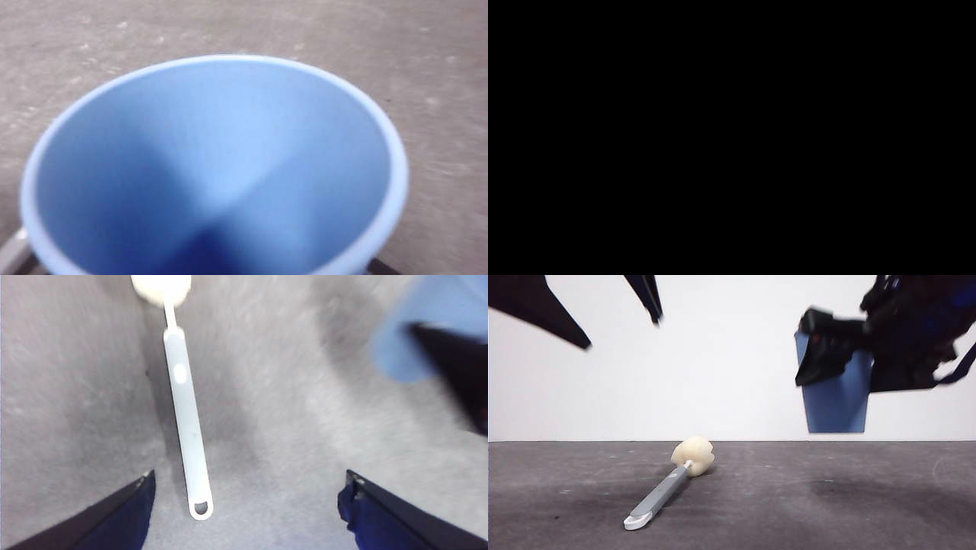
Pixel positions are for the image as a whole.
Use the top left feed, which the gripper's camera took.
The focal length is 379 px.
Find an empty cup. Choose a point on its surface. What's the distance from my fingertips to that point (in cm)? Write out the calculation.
Where the fingertips would meet: at (224, 241), depth: about 13.4 cm
Empty cup: at (213, 186), depth: about 12.9 cm
Ahead = object depth - fingertip depth = 12.9 - 13.4 = -0.5 cm
Right of the fingertips: about -0.4 cm
Down from the fingertips: about -2.0 cm
Distance = sqrt(ahead^2 + right^2 + down^2) = sqrt((-0.5)^2 + (-0.4)^2 + (-2.0)^2) = 2.1 cm
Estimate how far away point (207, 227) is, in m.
0.137
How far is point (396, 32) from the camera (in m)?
0.463
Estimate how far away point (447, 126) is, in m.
0.339
